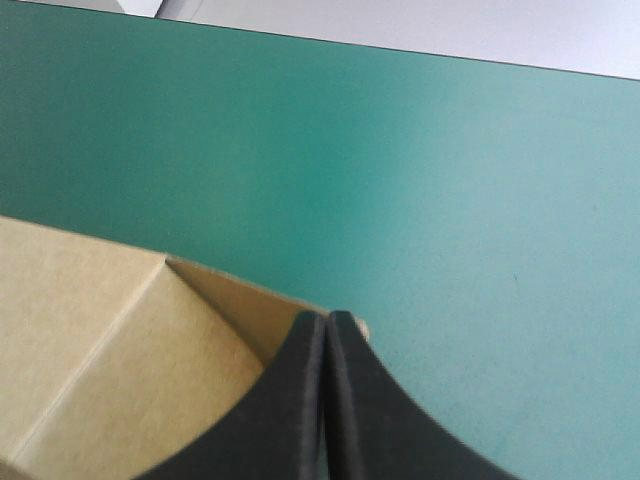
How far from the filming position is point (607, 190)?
0.409m

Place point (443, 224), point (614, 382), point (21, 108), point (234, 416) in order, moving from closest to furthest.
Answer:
point (234, 416), point (614, 382), point (443, 224), point (21, 108)

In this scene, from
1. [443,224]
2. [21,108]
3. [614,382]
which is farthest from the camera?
[21,108]

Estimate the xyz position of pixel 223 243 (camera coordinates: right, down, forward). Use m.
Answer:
(-0.088, 0.025, 0.457)

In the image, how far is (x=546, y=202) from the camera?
0.415 metres

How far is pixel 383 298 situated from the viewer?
15.90 inches

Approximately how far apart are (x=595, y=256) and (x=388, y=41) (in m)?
0.304

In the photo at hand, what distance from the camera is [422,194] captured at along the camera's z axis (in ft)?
1.448

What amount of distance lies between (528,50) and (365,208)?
0.235 meters

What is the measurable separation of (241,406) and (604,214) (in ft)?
1.323

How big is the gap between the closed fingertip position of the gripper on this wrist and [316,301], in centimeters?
29.5

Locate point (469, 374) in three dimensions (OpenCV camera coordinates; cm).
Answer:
(11.0, 11.6, 36.4)

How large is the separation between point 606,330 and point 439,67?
289mm

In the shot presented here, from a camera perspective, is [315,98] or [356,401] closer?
[356,401]

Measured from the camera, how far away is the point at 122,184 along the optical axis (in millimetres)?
511

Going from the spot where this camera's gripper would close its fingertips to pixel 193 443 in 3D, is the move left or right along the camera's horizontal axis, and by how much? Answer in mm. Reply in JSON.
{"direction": "left", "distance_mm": 18}

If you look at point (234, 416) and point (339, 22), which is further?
point (339, 22)

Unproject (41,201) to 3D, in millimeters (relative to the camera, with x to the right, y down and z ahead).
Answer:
(-289, -16, 520)

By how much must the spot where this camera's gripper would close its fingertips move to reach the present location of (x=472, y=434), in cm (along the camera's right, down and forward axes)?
(10.5, 11.9, 22.3)

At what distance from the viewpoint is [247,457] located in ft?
0.208

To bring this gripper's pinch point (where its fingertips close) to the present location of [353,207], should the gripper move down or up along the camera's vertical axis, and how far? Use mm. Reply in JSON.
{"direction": "up", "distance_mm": 41}

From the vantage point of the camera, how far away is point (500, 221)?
0.415m

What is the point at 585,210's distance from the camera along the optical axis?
405mm

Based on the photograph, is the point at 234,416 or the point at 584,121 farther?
the point at 584,121

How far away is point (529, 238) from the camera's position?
1.323 ft

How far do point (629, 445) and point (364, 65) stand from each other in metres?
0.401

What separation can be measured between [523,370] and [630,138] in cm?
22.6
